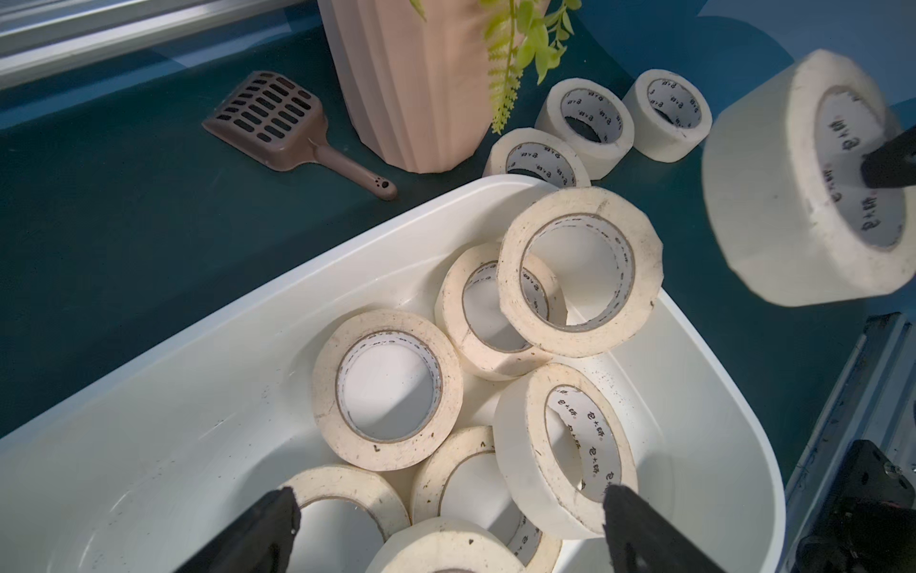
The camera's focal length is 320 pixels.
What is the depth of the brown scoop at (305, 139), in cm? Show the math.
True size: about 17.9 cm
Edges: (230, 94), (396, 193)
Apparent size = sqrt((396 - 230)^2 + (193 - 94)^2) = 193 px
Distance from the camera = focal length * true size / apparent size = 320 * 17.9 / 193 = 29.7 cm
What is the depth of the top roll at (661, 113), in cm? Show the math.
True size: about 10.5 cm
Edges: (633, 85), (694, 146)
Apparent size = sqrt((694 - 633)^2 + (146 - 85)^2) = 86 px
Distance from the camera = focal length * true size / apparent size = 320 * 10.5 / 86 = 39.1 cm
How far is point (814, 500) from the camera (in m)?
0.32
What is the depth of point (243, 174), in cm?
30.3
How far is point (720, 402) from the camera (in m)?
0.25
